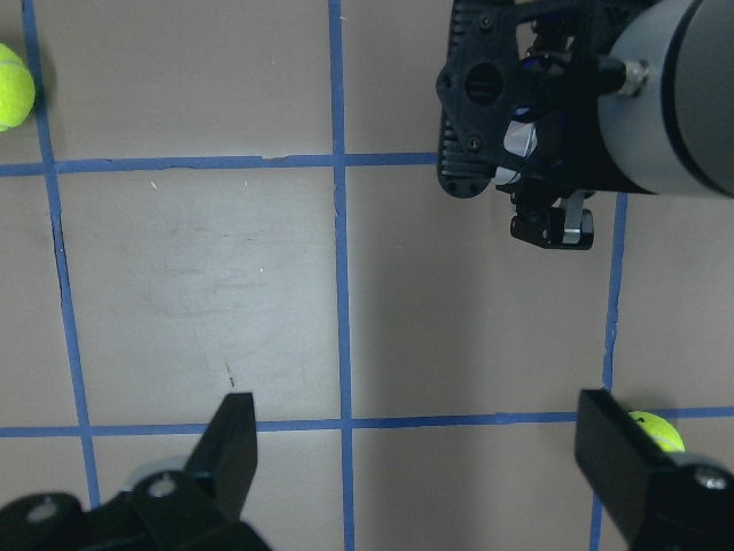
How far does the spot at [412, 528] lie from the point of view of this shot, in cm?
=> Roughly 51.5 centimetres from the viewpoint.
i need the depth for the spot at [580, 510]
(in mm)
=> Roughly 516 millimetres from the viewpoint.
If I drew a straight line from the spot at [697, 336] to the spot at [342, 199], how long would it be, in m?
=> Roughly 0.342 metres.
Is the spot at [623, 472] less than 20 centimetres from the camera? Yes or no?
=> Yes.
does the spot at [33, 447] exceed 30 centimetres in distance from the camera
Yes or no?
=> Yes.
